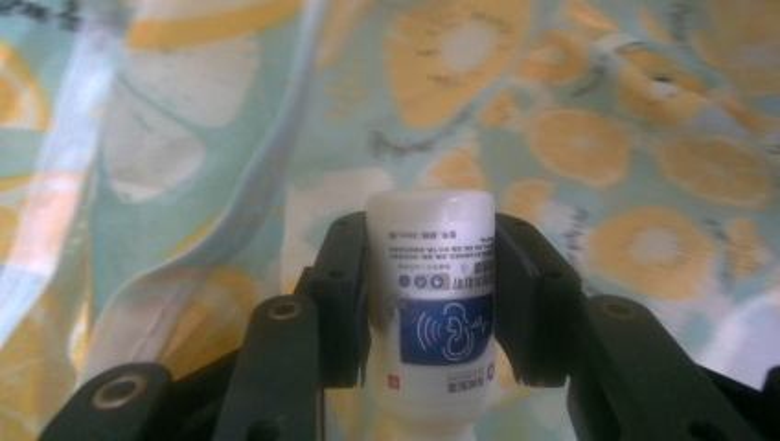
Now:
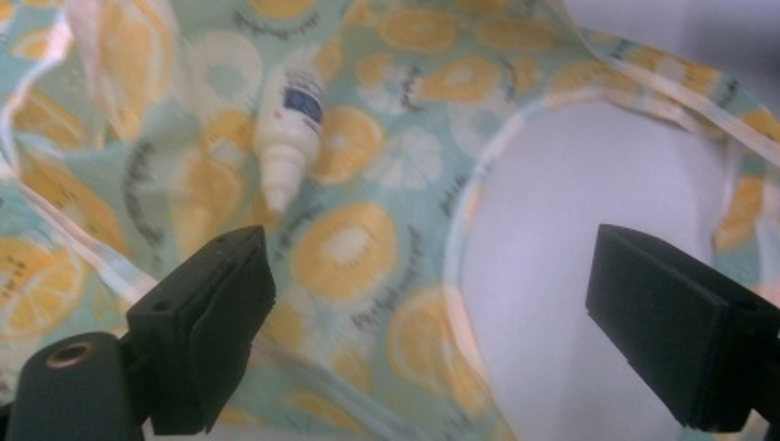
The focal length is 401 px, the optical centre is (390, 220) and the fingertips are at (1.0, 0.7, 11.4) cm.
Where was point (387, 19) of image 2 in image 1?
[537, 117]
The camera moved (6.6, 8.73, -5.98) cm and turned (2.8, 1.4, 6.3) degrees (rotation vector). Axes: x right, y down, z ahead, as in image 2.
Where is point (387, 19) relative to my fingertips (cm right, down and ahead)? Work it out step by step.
Match in image 1: (537, 117)
Lens distortion: small
With the camera's turn undone = (537, 117) rotated by (-2.8, -1.4, -6.3) degrees = (513, 124)
Disparity in x = 513 - 387 = 126 px
Pixels from centre = 513 - 390 = 123 px
Depth = (focal length * move right - pixels from centre * move ahead) / disparity = (401 * 6.6 - 123 * (-5.98)) / 126 = (2646.6 - (-735.54)) / 126 = 3382.14 / 126 = 26.8 cm
Right of the camera = (x - centre x) * depth / focal length = (387 - 390) * 26.8 / 401 = -0.2 cm
Down from the camera = (y - centre y) * depth / focal length = (19 - 220) * 26.8 / 401 = -13.4 cm
Offset = (right, down, depth) - fingertips = (-0.2, -13.4, 26.8) - (1.0, 0.7, 11.4) = (-1.2, -14.1, 15.4) cm
Between the fingers? no
